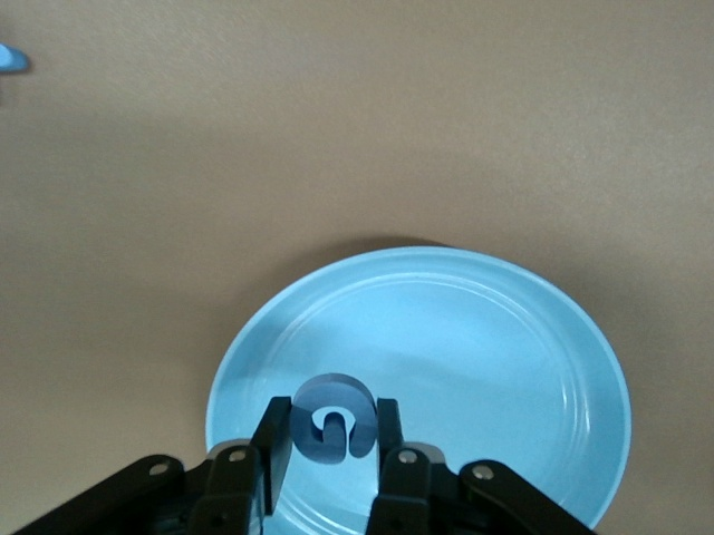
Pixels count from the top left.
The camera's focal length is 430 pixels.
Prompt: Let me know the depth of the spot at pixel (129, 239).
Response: 8 in.

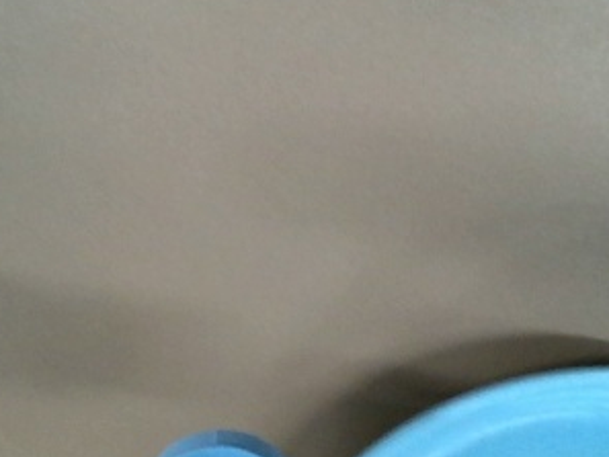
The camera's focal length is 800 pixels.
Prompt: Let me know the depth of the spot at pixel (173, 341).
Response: 9 in.

